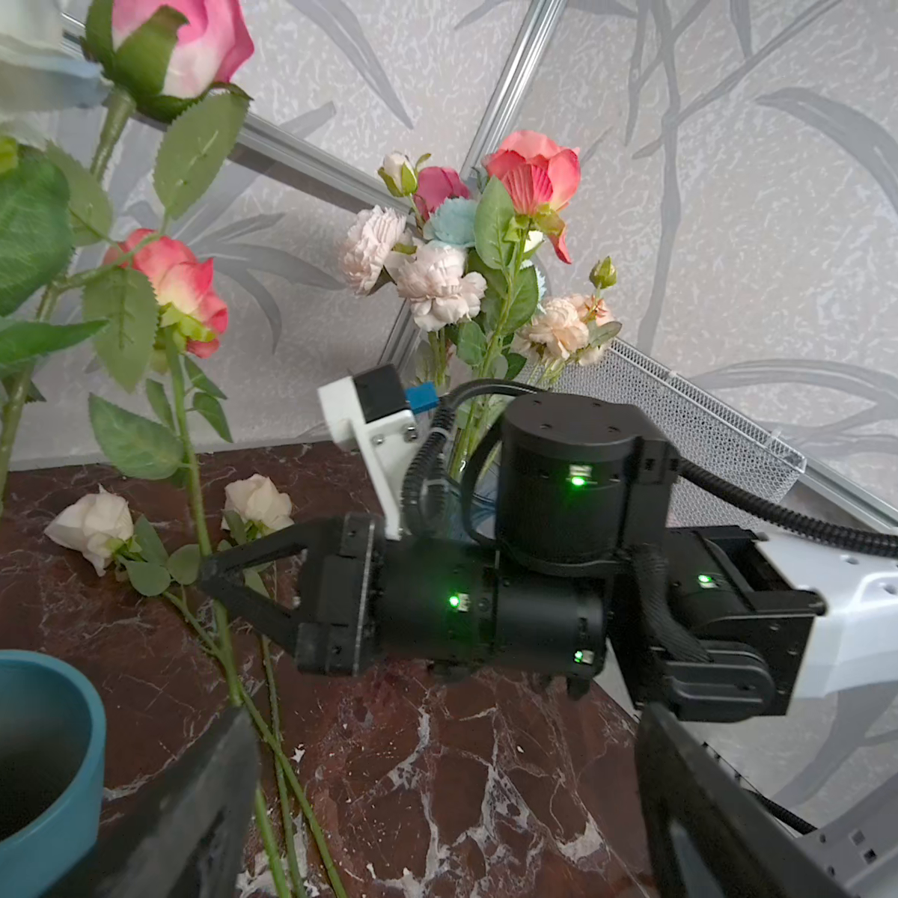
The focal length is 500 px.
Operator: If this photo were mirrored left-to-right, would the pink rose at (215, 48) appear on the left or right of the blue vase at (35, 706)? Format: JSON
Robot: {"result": "left"}
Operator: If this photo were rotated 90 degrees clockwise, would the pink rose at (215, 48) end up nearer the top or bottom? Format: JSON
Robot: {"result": "top"}
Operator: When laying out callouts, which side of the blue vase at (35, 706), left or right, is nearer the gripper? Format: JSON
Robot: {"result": "right"}
